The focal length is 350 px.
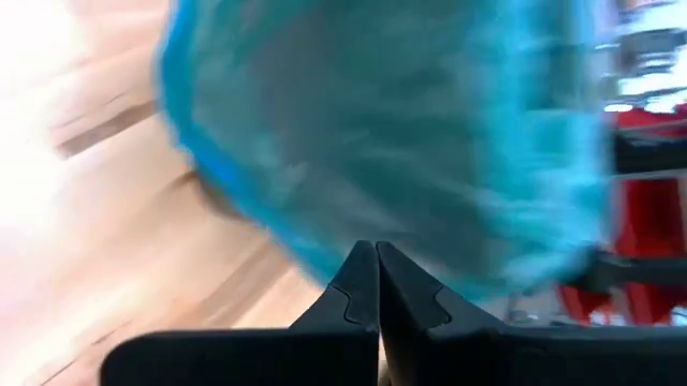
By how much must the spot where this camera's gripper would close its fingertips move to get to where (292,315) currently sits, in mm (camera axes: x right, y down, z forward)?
(-62, 97, 226)

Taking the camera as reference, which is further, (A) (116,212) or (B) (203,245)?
(B) (203,245)

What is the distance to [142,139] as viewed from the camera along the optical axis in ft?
0.819

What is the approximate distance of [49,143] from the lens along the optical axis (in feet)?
0.695

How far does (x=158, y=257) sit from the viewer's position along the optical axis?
25.3 cm

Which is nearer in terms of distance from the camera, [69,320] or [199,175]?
[69,320]

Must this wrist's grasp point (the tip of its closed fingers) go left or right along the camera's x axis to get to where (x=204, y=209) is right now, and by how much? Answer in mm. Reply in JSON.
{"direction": "left", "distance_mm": 125}

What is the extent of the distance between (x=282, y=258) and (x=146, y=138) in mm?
155

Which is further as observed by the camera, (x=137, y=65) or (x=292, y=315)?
(x=292, y=315)

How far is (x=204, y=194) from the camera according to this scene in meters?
0.281

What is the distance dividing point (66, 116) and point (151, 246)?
0.100m

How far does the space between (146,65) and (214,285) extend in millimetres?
176

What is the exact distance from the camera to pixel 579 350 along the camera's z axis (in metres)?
0.036

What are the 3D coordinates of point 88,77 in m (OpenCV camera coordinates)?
(-0.171, -0.079, 0.228)

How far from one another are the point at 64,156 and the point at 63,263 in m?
0.067

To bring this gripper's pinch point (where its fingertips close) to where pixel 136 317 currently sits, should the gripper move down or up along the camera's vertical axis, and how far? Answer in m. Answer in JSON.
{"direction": "down", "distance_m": 0.066}

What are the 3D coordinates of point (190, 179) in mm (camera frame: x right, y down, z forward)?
(-123, -13, 273)

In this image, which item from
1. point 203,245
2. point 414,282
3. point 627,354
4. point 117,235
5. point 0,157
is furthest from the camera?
point 203,245

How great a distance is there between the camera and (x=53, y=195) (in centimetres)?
21.2

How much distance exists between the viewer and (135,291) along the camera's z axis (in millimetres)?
241

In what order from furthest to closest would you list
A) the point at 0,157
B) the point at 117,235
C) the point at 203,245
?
the point at 203,245
the point at 117,235
the point at 0,157

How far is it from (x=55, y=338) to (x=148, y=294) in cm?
5.4

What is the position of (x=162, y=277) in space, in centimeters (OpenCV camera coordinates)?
(-13.5, 5.9, 25.4)

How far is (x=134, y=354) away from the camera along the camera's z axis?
0.034 meters

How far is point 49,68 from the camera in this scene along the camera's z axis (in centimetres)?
21.4

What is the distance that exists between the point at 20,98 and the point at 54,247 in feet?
0.298

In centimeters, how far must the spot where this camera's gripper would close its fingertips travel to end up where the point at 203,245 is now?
21.0
